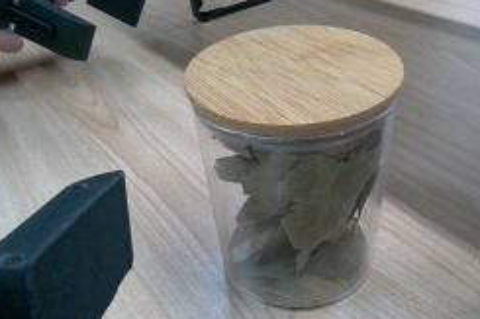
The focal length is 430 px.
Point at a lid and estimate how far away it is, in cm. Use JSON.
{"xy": [296, 81], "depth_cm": 12.6}
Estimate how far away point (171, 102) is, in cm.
29.3
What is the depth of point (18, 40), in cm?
30.9
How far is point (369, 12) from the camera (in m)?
0.402
